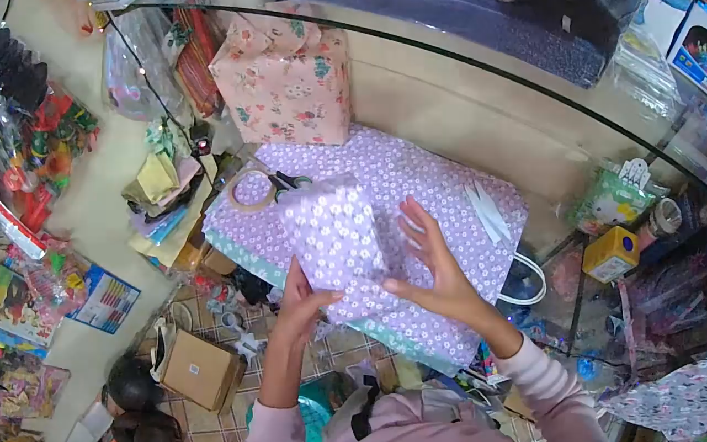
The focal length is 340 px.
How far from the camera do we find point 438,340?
469 millimetres

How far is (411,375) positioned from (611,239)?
1024mm

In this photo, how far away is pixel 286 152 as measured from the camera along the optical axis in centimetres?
63.4

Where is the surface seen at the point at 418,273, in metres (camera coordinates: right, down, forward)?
(0.099, 0.080, 0.507)

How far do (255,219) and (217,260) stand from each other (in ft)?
1.940

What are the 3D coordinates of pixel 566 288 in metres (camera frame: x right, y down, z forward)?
(0.455, 0.150, 0.611)

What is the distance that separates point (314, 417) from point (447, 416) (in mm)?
573

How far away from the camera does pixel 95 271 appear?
96.2 centimetres

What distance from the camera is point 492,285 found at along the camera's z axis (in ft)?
1.652

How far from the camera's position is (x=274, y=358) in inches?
15.16

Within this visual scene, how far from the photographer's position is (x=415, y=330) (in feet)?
1.567

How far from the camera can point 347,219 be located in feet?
1.139

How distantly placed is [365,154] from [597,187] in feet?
1.345

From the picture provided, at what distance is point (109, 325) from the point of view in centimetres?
114.2

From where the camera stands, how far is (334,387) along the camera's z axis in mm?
1261

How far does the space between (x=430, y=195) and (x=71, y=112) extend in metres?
0.871

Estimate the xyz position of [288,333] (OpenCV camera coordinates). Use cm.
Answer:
(-7.6, 13.5, 38.4)
